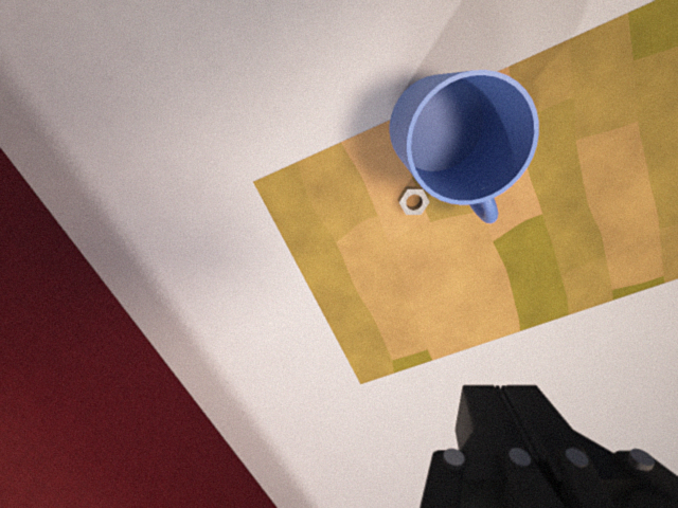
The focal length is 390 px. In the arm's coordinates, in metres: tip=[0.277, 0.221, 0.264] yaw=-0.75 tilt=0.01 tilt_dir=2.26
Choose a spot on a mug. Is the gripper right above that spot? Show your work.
Mug: pixel (465, 135)
Where the gripper would land: (389, 184)
Offset right in the image ≈ 0.068 m
Offset up in the image ≈ 0.047 m
Image right, in the arm's axes = (cos(yaw), sin(yaw)) = (cos(-0.75), sin(-0.75)) = (0.732, -0.682)
Image up, in the arm's axes = (-sin(yaw), cos(yaw)) = (0.682, 0.732)
Move = offset right × image right + offset up × image up = 0.068 × (0.732, -0.682) + 0.047 × (0.682, 0.732) = (0.082, -0.012) m
New position = tip + move = (0.277, 0.221) + (0.082, -0.012) = (0.359, 0.209) m
Distance to move = √(0.082² + (-0.012)²) = 0.083 m
Lined up (within 0.02 m)? 0.083 ≥ 0.02, so no
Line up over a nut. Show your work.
Nut: pixel (416, 207)
Where the gripper would land: (389, 184)
Offset right in the image ≈ 0.027 m
Offset up in the image ≈ -0.021 m
Image right, in the arm's axes = (cos(yaw), sin(yaw)) = (cos(-0.75), sin(-0.75)) = (0.732, -0.682)
Image up, in the arm's axes = (-sin(yaw), cos(yaw)) = (0.682, 0.732)
Move = offset right × image right + offset up × image up = 0.027 × (0.732, -0.682) + (-0.021) × (0.682, 0.732) = (0.005, -0.034) m
New position = tip + move = (0.277, 0.221) + (0.005, -0.034) = (0.282, 0.187) m
Distance to move = √(0.005² + (-0.034)²) = 0.034 m
Lined up already (within 0.02 m)? 0.034 ≥ 0.02, so no
